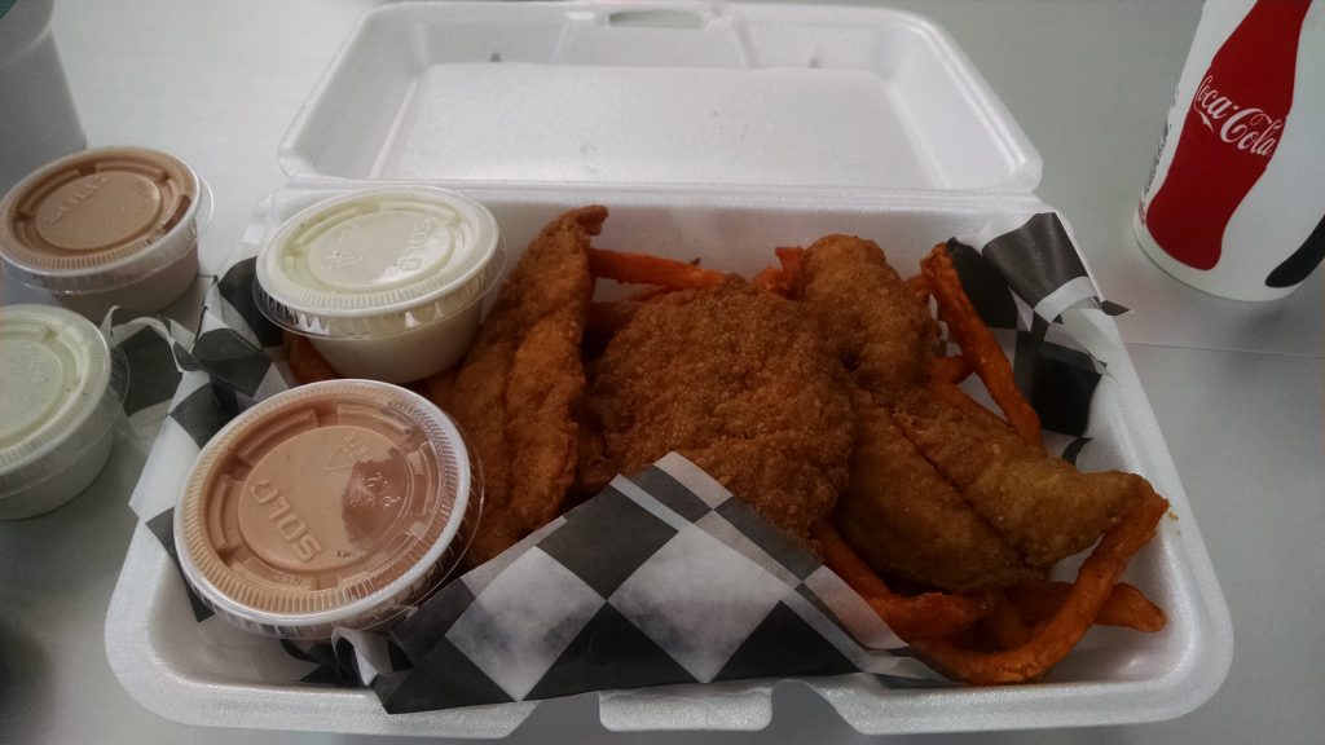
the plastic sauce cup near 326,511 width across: 67 mm
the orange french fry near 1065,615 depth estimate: 230 mm
